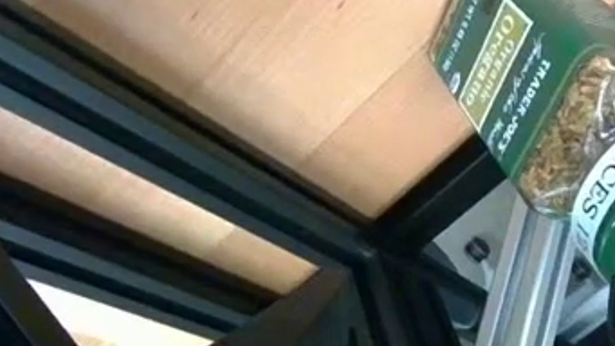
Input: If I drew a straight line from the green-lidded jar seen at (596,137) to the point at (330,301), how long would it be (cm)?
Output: My estimate is 7.0 cm.
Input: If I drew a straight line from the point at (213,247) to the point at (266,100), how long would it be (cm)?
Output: My estimate is 7.0 cm.
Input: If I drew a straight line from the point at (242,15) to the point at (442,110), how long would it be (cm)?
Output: My estimate is 8.2 cm.
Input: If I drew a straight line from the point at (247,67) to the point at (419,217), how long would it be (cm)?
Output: My estimate is 9.9 cm.
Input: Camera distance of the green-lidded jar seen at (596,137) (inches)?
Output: Maybe 4.6 in.
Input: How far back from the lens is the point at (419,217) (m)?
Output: It's 0.248 m away.
